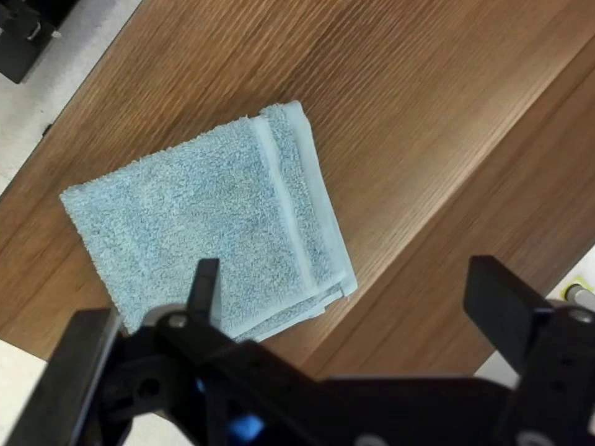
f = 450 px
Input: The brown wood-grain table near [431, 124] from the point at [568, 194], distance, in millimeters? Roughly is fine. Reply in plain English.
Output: Straight line: 152 millimetres.
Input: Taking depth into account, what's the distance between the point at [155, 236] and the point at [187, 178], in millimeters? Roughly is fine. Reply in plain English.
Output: Close to 47 millimetres.
